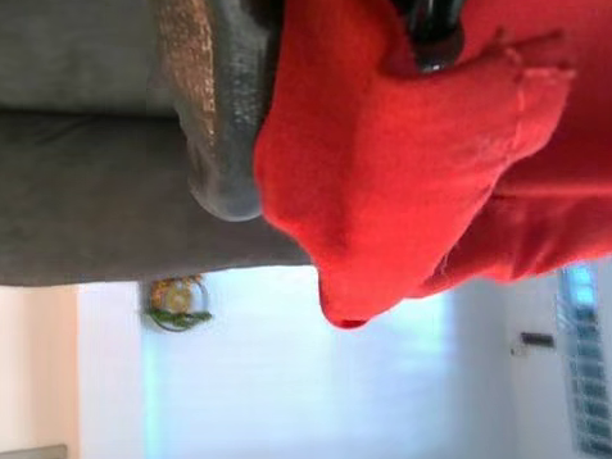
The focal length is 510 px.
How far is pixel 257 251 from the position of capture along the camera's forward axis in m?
0.70

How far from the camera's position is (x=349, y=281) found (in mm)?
65

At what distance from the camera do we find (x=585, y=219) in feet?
0.34

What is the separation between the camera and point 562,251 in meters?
0.10

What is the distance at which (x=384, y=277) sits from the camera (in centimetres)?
6.5

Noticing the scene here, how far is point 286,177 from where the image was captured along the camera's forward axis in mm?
61

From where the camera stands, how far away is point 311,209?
6.1 cm

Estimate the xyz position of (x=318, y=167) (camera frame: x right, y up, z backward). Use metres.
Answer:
(0.001, 0.007, -0.059)

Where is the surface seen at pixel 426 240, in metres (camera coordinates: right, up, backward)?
(0.014, -0.001, -0.060)

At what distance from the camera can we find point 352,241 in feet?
0.20

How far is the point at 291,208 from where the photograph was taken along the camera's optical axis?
6.2cm
